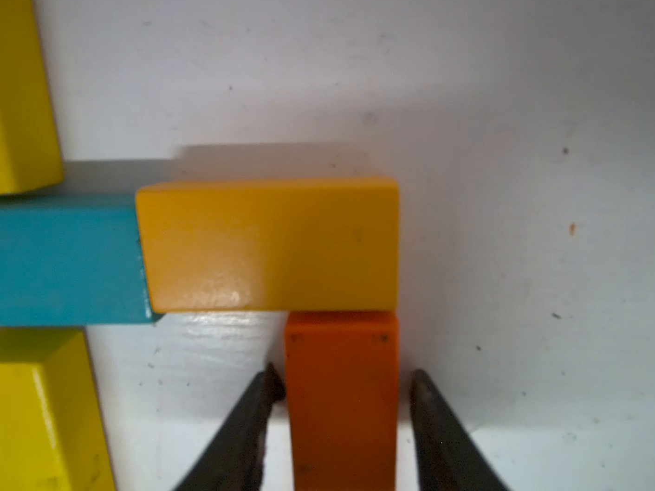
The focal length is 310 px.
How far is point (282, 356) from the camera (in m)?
0.10
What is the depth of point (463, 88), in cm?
7.7
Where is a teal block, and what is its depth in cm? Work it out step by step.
Pixel: (35, 260)
Edge pixels: (23, 196), (26, 325)
Size in the image = √((26 - 23)² + (325 - 196)²) = 129 px
Actual size ≈ 3.0 cm
Distance = focal length × actual size / size in the image = 310 × 3.0 / 129 = 7.2 cm
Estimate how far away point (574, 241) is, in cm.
8.5
